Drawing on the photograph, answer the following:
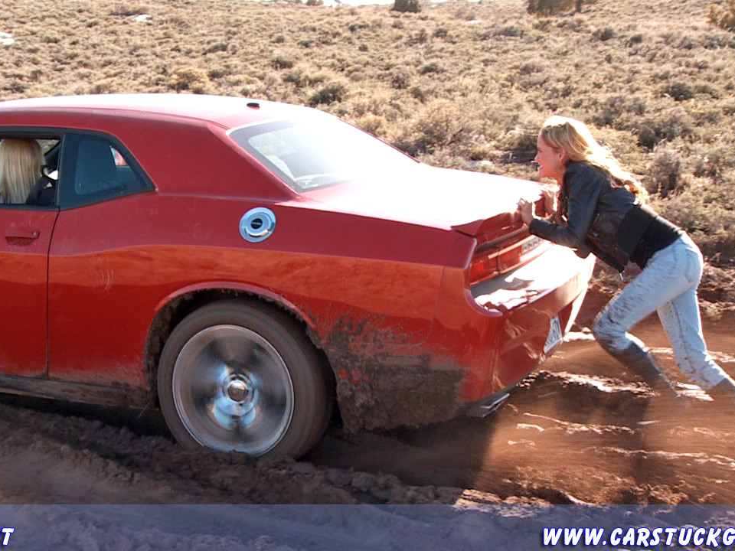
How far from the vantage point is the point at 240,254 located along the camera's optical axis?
3.88m

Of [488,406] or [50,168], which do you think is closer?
[488,406]

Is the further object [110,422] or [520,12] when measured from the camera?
[520,12]

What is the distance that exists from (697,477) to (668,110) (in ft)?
32.8

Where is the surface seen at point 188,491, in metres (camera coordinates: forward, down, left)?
(3.83, 0.94, 0.78)

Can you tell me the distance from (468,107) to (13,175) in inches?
441

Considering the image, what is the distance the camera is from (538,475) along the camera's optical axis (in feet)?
13.2

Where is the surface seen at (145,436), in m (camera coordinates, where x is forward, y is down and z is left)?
(4.46, 0.82, 1.13)

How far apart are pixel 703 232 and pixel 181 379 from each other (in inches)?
204

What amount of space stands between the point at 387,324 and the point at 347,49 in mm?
25985

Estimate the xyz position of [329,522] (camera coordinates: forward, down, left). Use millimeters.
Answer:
(3519, 983, 151)

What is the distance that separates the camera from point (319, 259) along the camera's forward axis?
12.4 ft

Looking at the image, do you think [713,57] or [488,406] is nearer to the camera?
[488,406]

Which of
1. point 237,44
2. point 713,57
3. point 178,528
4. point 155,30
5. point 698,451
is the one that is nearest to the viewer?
point 178,528

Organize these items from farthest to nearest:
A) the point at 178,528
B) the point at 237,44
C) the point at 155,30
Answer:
1. the point at 155,30
2. the point at 237,44
3. the point at 178,528

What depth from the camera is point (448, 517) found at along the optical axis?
3.52 metres

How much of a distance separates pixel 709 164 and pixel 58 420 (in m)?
7.62

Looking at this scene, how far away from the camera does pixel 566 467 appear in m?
4.08

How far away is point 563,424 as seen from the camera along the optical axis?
457 centimetres

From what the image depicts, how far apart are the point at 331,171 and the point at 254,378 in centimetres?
112

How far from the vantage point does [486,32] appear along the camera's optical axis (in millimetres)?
29202

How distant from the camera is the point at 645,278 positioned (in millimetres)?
4323

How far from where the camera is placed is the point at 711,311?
6210mm
